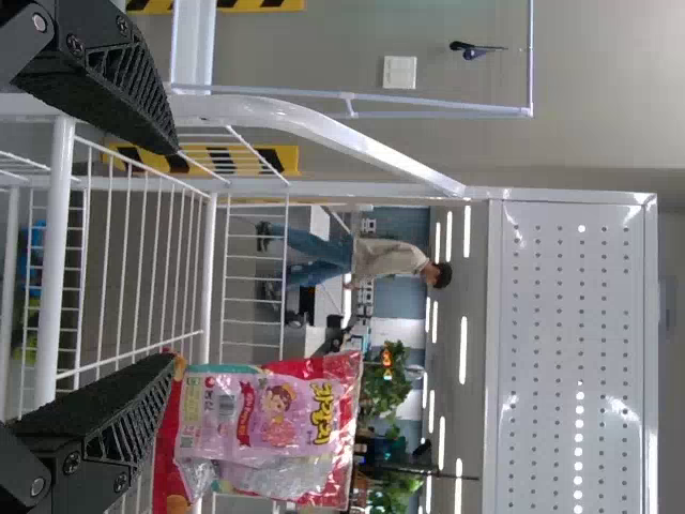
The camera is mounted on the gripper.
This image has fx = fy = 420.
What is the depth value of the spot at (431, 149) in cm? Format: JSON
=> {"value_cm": 150.8}
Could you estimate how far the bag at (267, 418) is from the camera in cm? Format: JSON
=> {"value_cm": 42.8}
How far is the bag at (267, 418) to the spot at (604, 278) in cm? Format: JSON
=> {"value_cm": 40.8}
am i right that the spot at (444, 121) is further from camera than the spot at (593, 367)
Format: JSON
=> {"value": true}
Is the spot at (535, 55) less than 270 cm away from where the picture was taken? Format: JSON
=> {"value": true}
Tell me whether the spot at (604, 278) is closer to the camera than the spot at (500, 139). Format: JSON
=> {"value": true}
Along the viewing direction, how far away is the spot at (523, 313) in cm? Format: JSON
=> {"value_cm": 48.8}
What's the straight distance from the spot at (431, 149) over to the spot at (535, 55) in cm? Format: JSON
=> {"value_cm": 50.3}
